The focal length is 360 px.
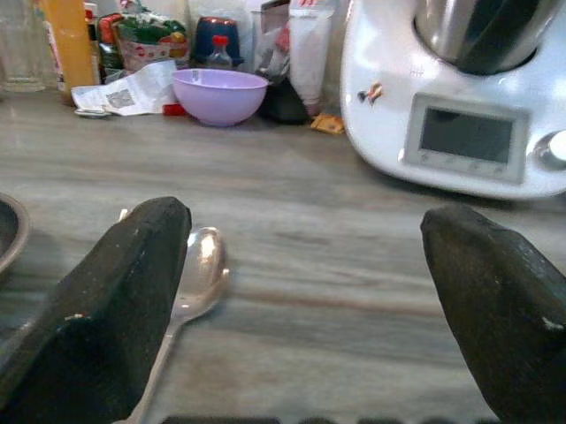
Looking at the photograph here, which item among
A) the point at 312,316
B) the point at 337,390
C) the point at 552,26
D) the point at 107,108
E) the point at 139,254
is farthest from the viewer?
the point at 107,108

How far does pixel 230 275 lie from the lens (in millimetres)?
243

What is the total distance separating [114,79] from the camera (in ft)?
1.880

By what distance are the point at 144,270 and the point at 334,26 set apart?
1.897 ft

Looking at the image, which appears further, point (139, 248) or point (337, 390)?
point (337, 390)

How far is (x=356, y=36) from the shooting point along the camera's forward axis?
42.2cm

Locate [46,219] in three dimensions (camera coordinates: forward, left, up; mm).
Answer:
(272, 180, -9)

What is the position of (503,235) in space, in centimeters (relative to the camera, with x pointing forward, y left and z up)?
(7.5, -4.6, -0.6)

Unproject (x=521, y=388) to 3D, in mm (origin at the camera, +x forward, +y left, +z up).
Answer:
(64, -42, -32)

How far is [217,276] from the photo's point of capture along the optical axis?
22.2cm

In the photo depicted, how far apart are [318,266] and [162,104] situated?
0.421 m

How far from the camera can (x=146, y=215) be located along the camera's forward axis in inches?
3.20

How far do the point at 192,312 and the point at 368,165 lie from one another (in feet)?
1.025

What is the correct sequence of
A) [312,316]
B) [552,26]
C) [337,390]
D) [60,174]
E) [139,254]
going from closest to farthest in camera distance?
1. [139,254]
2. [337,390]
3. [312,316]
4. [60,174]
5. [552,26]

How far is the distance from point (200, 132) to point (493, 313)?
0.469 m

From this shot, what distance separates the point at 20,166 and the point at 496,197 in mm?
474

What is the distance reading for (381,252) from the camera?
0.937ft

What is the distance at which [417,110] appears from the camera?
1.284ft

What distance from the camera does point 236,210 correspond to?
12.51 inches

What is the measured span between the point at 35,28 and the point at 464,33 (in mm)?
642

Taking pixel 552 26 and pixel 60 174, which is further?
pixel 552 26

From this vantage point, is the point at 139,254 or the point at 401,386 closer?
the point at 139,254

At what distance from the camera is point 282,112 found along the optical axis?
0.561 m
